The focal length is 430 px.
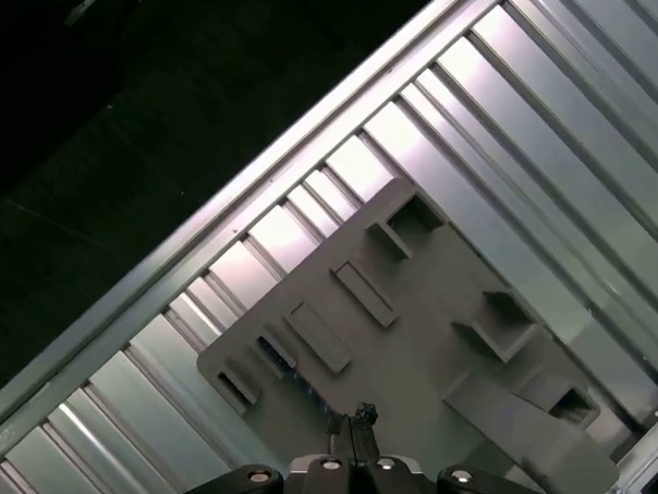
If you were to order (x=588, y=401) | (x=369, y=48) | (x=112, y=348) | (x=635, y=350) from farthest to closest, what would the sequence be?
1. (x=369, y=48)
2. (x=635, y=350)
3. (x=112, y=348)
4. (x=588, y=401)

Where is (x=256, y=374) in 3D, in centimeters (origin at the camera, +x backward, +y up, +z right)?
(-30.9, -9.2, -5.2)

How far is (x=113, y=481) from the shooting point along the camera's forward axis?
11.99 inches

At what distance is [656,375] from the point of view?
0.332 meters

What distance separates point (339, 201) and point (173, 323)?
15.4 cm

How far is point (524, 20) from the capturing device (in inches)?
13.60

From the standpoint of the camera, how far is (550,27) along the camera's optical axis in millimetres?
346

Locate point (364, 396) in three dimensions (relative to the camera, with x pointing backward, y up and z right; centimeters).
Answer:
(-31.2, -10.9, 2.6)

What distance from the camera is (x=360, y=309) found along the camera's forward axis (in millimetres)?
316

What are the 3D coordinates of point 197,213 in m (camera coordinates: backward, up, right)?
(-0.320, 0.025, -0.098)

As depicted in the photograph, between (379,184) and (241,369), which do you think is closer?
(241,369)

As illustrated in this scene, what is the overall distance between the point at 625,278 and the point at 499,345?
0.420 ft

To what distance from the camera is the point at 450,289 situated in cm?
32.1

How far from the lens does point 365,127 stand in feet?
1.093

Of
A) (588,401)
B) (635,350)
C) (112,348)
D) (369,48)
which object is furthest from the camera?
(369,48)

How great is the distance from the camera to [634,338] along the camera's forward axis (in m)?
0.333

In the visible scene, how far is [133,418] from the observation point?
1.014 ft

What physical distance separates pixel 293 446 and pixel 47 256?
1053 millimetres

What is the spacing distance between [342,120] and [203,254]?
0.147 metres

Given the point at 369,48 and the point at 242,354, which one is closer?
the point at 242,354

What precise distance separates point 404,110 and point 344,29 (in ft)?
3.134

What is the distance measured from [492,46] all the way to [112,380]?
1.268 feet
